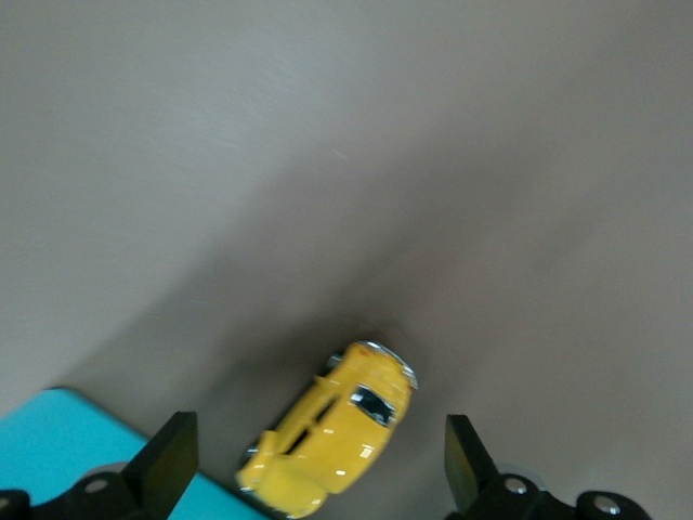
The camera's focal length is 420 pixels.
- Which of the bin near (65, 444) and the point at (327, 503) is at the greater distance from the camera?
- The point at (327, 503)
- Estimate the distance that separates the bin near (65, 444) and the car near (335, 427).
- 12.2 cm
- distance camera the car near (335, 427)
- 20.9 cm
- Need the farther of the point at (212, 46) and the point at (467, 219) from the camera.
- The point at (467, 219)
- Estimate how far the point at (227, 218) lies from the point at (327, 503) in the physical scene.
- 17.9 cm
